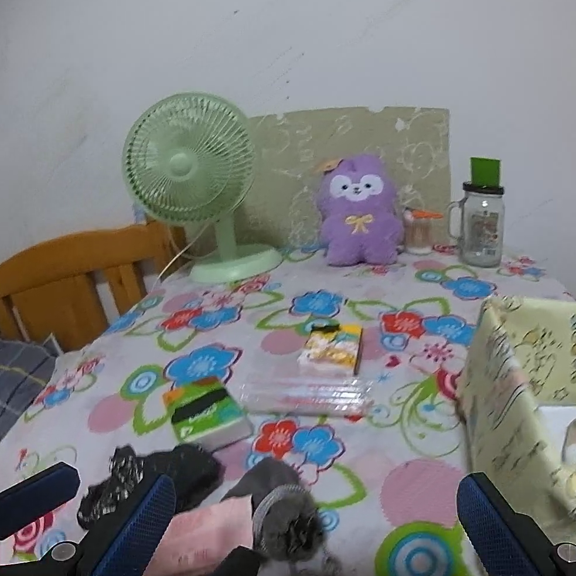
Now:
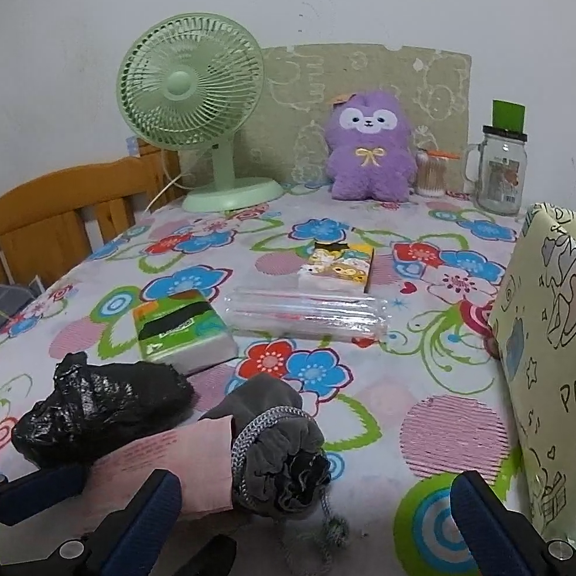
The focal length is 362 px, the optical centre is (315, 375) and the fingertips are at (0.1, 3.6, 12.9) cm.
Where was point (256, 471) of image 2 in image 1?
[271, 533]
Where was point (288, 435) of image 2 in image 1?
[290, 506]
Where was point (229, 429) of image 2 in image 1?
[250, 505]
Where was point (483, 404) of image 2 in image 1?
[449, 464]
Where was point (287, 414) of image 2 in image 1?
[289, 491]
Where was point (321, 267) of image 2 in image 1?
[318, 351]
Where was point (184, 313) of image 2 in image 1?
[207, 400]
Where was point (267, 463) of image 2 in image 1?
[277, 526]
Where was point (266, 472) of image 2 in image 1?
[277, 533]
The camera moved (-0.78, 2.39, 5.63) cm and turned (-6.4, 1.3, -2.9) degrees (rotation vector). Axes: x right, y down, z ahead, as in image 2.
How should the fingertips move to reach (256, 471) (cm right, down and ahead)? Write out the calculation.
Match in image 1: (271, 533)
Lens distortion: too large to triangulate
Estimated depth ≈ 11.9 cm
Right of the camera ≈ -2.0 cm
Down from the camera ≈ 3.3 cm
Offset = (right, down, depth) - fingertips = (-2.0, 3.3, 11.9) - (0.1, 3.6, 12.9) = (-2.1, -0.3, -1.0) cm
Between the fingers? maybe
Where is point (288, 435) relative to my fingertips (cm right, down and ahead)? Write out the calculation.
Match in image 1: (290, 506)
Lens distortion: too large to triangulate
Estimated depth ≈ 12.5 cm
Right of the camera = (x - centre x) × depth / focal length = (288 - 315) × 12.5 / 362 = -0.9 cm
Down from the camera = (y - centre y) × depth / focal length = (435 - 375) × 12.5 / 362 = 2.1 cm
Offset = (right, down, depth) - fingertips = (-0.9, 2.1, 12.5) - (0.1, 3.6, 12.9) = (-1.0, -1.5, -0.4) cm
Between the fingers? maybe
